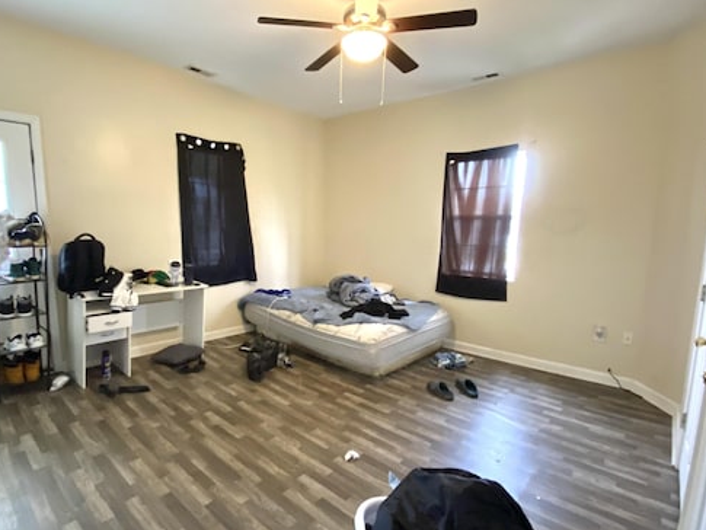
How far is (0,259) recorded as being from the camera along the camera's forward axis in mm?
2523

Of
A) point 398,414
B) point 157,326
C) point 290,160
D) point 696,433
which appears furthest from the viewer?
point 290,160

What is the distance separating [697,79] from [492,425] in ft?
9.21

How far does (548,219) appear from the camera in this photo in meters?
3.79

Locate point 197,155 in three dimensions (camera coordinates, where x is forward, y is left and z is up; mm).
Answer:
(3938, 1620, 1125)

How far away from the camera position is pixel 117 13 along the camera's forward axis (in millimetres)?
2674

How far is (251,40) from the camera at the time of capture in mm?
3040

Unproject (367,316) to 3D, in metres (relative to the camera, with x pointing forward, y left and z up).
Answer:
(3.73, -0.12, -0.50)

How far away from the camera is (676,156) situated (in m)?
3.17

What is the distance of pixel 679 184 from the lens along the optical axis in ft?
10.3

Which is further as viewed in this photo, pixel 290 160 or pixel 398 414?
pixel 290 160

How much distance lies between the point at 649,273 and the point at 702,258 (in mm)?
535

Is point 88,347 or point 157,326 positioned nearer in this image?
point 88,347

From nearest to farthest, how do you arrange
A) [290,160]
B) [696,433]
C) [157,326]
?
[696,433] < [157,326] < [290,160]

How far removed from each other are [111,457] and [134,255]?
2.02 meters

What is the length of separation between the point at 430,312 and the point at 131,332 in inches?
115

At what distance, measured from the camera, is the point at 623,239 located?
346 cm

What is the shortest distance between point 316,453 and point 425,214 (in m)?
3.01

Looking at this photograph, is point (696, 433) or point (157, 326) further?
point (157, 326)

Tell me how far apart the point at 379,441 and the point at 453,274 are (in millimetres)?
2342

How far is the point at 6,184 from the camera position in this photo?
273 cm

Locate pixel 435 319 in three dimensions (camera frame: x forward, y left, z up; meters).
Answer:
(4.06, -0.82, -0.57)

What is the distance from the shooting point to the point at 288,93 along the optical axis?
431 centimetres
